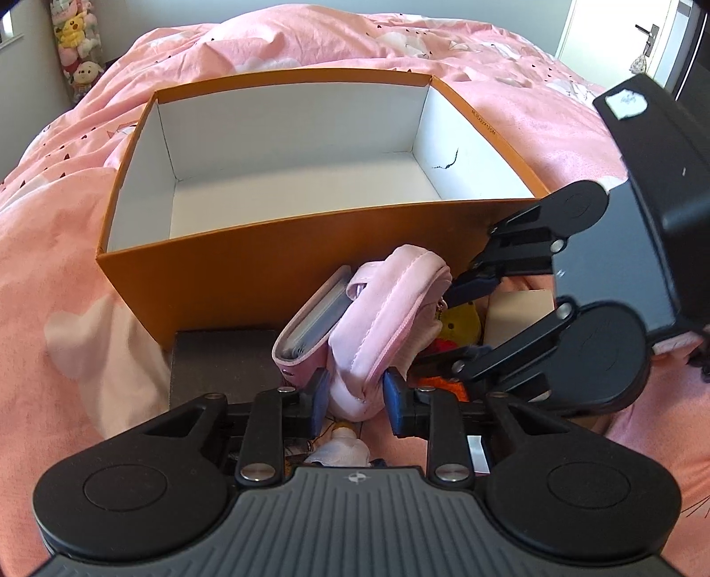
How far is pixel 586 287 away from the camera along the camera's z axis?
10.7cm

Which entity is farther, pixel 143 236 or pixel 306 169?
pixel 306 169

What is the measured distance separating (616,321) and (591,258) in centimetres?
3.2

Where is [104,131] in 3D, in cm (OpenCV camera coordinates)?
(-35.1, -23.5, 31.8)

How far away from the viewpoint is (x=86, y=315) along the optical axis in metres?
0.169

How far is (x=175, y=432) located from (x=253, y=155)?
311 mm

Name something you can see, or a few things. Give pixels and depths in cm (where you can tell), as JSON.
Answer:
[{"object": "orange box", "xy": [266, 266], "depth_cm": 16.7}, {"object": "pink bed", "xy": [67, 266]}, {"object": "soft pink pouch", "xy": [382, 311]}]

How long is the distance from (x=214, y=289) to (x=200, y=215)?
0.501 ft

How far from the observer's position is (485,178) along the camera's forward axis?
271mm

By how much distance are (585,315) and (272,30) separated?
632mm

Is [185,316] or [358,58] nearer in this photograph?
[185,316]

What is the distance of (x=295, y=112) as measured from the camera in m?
0.288

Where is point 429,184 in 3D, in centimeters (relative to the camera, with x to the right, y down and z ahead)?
(8.0, -12.5, 34.1)

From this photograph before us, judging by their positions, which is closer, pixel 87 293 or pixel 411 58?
pixel 87 293

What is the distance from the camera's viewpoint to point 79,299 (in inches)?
6.73

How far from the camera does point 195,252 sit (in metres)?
0.143

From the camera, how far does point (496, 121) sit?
32.1 cm

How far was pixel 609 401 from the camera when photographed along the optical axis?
8.1 cm
